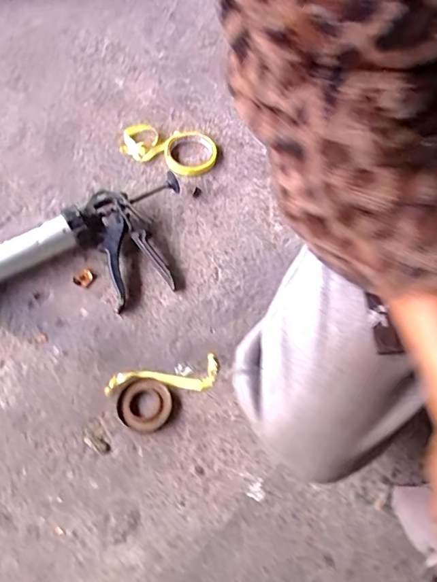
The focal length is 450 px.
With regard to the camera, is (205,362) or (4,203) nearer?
(205,362)

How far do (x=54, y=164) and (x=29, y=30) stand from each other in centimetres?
39.4

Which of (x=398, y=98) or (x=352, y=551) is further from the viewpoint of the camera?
(x=352, y=551)

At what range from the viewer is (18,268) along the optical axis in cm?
68.7

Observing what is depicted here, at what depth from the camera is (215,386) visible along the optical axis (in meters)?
0.652

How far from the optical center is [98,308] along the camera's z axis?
697 mm

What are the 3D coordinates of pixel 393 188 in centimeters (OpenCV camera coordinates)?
(12.2, -7.1, 31.0)

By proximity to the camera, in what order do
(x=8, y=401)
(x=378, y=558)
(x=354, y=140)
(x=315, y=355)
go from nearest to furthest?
(x=354, y=140) → (x=315, y=355) → (x=378, y=558) → (x=8, y=401)

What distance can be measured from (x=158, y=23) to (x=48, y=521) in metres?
1.023

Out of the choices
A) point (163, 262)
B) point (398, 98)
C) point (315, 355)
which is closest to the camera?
point (398, 98)

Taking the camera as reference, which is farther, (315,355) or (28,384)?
(28,384)

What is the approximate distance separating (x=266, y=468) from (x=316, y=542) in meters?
0.104

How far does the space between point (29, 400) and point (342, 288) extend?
1.527 ft

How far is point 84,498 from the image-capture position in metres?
0.574

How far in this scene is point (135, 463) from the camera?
598mm

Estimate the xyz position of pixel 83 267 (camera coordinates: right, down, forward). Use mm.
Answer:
(-220, -38, 724)

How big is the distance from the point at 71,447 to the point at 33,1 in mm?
1017

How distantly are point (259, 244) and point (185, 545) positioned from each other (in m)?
0.462

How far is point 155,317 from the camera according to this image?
697 millimetres

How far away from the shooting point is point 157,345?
0.673m

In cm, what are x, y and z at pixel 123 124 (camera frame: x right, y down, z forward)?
(-18.7, -32.8, 87.8)

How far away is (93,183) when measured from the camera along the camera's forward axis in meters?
0.812

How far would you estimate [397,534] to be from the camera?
0.572 m
